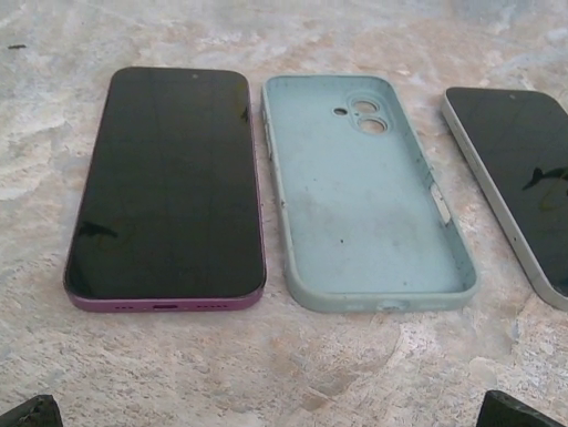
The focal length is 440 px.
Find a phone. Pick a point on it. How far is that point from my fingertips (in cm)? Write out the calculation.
Where the fingertips would meet: at (268, 418), depth ≈ 9.6 cm
Phone: at (166, 239), depth ≈ 16.3 cm
Ahead = object depth − fingertip depth = 16.3 − 9.6 = 6.7 cm
Right of the fingertips ≈ -3.7 cm
Down from the fingertips ≈ -4.4 cm
Straight-line distance = √(ahead² + right² + down²) = √(6.7² + (-3.7)² + (-4.4)²) = 8.8 cm
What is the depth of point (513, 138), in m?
0.23
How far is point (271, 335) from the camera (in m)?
0.15
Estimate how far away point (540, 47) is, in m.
0.32
